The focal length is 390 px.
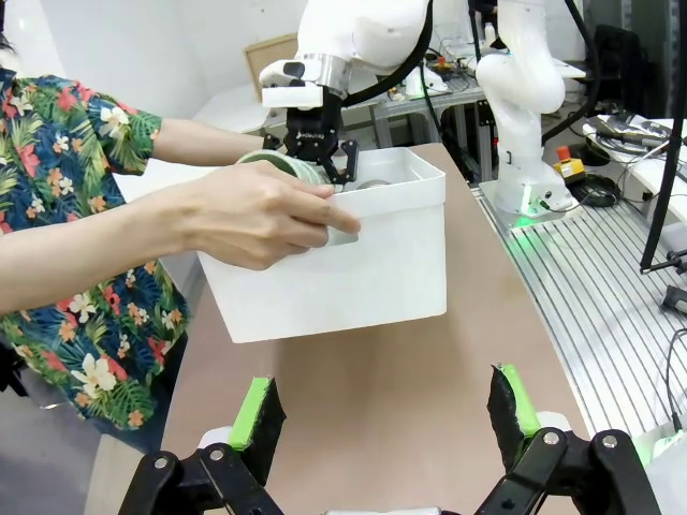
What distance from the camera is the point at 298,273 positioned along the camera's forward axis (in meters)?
0.402

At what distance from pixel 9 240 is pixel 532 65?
947 millimetres

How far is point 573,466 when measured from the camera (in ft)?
0.260

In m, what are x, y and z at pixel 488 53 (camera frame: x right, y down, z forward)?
(1.029, -1.517, 2.374)

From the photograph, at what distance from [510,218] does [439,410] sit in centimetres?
65.6

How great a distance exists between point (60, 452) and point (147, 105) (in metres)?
2.171

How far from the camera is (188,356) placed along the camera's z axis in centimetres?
64.8

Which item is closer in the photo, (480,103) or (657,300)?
(657,300)

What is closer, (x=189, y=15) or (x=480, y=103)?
(x=480, y=103)

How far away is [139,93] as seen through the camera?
204.9cm

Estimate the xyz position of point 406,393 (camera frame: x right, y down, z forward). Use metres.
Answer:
(0.083, 0.176, 0.509)

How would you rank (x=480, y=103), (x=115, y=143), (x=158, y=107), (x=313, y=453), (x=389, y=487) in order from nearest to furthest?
(x=389, y=487) < (x=313, y=453) < (x=115, y=143) < (x=480, y=103) < (x=158, y=107)

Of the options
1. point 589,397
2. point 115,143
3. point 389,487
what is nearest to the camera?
point 389,487

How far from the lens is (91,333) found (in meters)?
0.552

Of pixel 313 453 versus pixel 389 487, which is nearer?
pixel 389 487

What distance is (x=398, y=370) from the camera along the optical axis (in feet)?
1.770

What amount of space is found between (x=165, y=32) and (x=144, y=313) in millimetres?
2768

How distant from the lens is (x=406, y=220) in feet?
1.231

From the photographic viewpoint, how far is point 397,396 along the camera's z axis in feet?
1.667

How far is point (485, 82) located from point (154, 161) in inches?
58.00

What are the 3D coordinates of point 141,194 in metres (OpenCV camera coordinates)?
(-0.785, -0.268, 1.339)

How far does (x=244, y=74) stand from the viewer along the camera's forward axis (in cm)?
311.7

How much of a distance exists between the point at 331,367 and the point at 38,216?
506mm
